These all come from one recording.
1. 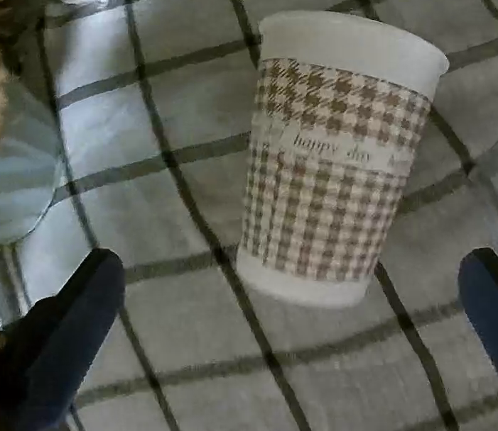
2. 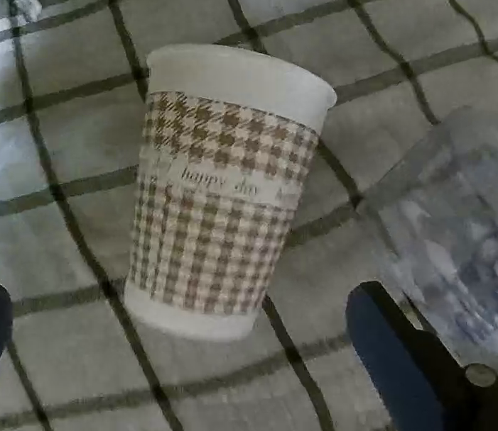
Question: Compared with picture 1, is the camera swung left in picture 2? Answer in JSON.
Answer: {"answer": "no"}

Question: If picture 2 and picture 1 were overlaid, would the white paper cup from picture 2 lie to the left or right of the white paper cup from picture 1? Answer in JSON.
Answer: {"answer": "left"}

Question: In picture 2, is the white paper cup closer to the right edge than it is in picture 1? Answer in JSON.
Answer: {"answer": "no"}

